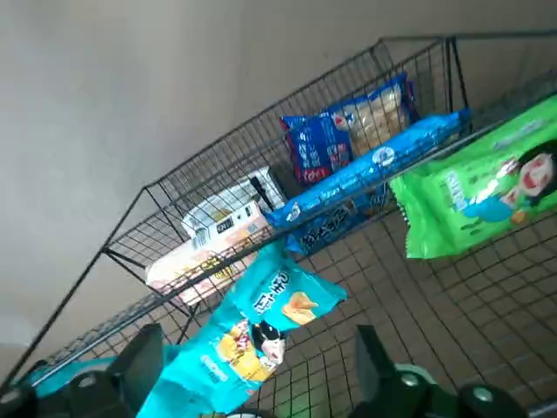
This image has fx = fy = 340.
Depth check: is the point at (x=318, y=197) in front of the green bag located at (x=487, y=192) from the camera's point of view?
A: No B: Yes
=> A
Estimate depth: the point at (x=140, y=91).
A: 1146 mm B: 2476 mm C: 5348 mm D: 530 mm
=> D
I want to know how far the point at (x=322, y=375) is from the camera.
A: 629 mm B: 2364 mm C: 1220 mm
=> A
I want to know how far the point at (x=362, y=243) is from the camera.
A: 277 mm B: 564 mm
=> B
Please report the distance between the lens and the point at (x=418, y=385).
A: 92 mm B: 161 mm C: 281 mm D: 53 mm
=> A
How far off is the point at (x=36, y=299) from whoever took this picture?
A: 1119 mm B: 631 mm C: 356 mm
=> B
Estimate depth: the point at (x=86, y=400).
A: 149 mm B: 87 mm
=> B
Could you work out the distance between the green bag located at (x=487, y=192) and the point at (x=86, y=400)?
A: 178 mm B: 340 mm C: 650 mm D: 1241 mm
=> A
